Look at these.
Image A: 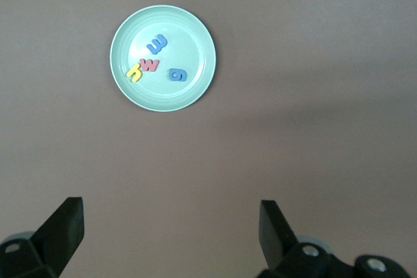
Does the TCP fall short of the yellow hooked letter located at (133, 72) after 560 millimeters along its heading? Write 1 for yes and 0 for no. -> 0
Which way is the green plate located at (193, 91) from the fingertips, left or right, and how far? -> 13 millimeters to the right
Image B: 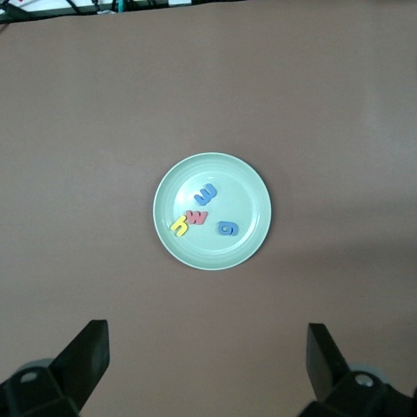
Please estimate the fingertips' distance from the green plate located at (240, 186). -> 435 millimeters
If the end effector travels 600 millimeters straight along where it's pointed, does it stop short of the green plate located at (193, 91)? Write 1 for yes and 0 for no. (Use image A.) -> 0
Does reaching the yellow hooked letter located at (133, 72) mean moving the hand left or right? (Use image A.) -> Left
